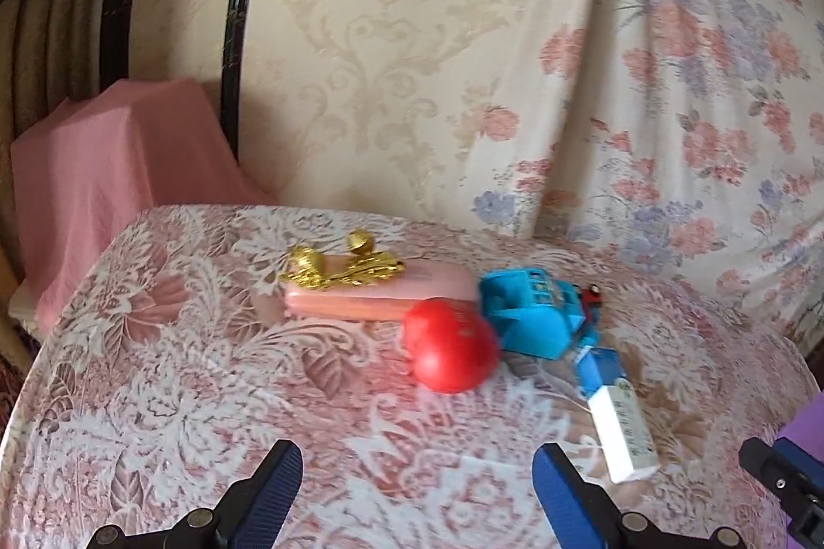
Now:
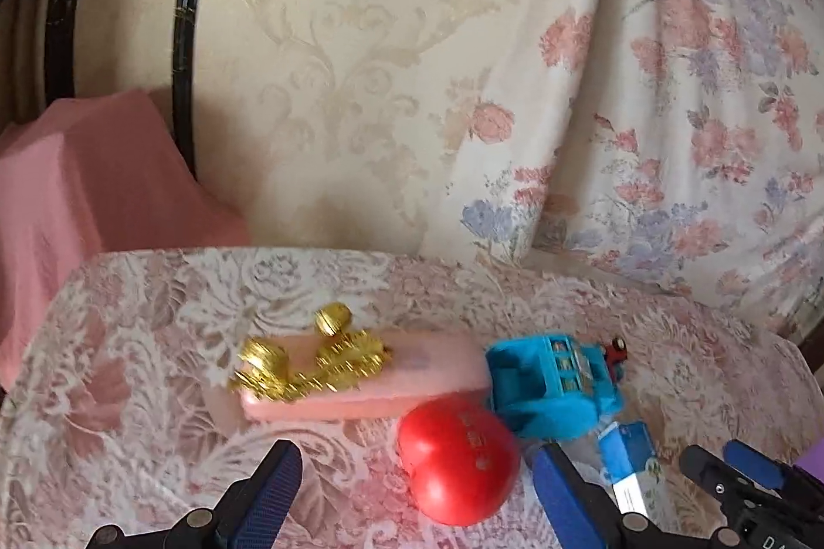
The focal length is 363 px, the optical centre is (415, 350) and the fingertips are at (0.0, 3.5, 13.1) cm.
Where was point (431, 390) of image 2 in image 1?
[432, 295]
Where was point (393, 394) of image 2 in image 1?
[403, 296]
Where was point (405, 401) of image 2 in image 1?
[412, 301]
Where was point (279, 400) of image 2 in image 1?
[316, 289]
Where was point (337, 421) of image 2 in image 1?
[358, 321]
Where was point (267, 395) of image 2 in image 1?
[307, 284]
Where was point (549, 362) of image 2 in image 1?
[526, 285]
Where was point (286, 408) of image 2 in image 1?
[320, 300]
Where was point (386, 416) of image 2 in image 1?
[396, 319]
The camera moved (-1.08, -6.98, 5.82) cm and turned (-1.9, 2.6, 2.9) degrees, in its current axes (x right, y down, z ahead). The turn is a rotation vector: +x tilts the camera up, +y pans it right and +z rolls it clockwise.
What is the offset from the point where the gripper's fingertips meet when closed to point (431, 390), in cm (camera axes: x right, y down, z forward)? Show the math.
Match in image 1: (432, 295)
Lens distortion: small
With the camera's turn undone = (432, 295) rotated by (1.9, -2.6, -2.9) degrees = (412, 282)
Disparity in y = 282 - 390 = -108 px
Pixels from centre = 282 - 350 = -68 px
Depth = (focal length * move down - pixels from centre * move ahead) / disparity = (363 * (-6.98) - (-68) * 5.82) / (-108) = (-2533.74 - (-395.76)) / (-108) = -2137.98 / (-108) = 19.8 cm
Right of the camera = (x - centre x) * depth / focal length = (431 - 415) * 19.8 / 363 = 0.9 cm
Down from the camera = (y - centre y) * depth / focal length = (390 - 350) * 19.8 / 363 = 2.2 cm
From the fingertips = (right, down, depth) - fingertips = (0.9, 2.2, 19.8) - (0.0, 3.5, 13.1) = (0.9, -1.3, 6.7) cm
Between the fingers? no
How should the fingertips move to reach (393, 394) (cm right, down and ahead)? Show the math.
Match in image 1: (403, 296)
Lens distortion: small
With the camera's turn undone = (403, 296) rotated by (1.9, -2.6, -2.9) degrees = (383, 285)
Disparity in y = 285 - 394 = -109 px
Pixels from centre = 285 - 350 = -65 px
Depth = (focal length * move down - pixels from centre * move ahead) / disparity = (363 * (-6.98) - (-65) * 5.82) / (-109) = (-2533.74 - (-378.3)) / (-109) = -2155.44 / (-109) = 19.8 cm
Right of the camera = (x - centre x) * depth / focal length = (393 - 415) * 19.8 / 363 = -1.2 cm
Down from the camera = (y - centre y) * depth / focal length = (394 - 350) * 19.8 / 363 = 2.4 cm
From the fingertips = (right, down, depth) - fingertips = (-1.2, 2.4, 19.8) - (0.0, 3.5, 13.1) = (-1.2, -1.1, 6.7) cm
Between the fingers? no
